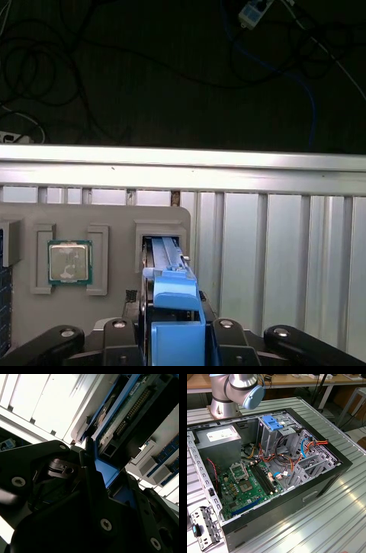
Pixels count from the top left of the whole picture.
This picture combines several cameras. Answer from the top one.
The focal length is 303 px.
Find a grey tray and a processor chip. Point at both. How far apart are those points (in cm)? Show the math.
Grey tray: at (113, 229), depth ≈ 26.2 cm
Processor chip: at (69, 262), depth ≈ 25.1 cm
Difference across the image ≈ 4.4 cm
Depth difference = 26.2 − 25.1 = 1.1 cm
Total distance = √(difference across the image² + depth difference²) = √(4.4² + 1.1²) = 4.5 cm
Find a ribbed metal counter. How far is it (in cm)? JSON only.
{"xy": [287, 252], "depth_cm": 27.5}
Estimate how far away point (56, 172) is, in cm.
27.0
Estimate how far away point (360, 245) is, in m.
0.276
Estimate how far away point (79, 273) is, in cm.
25.1
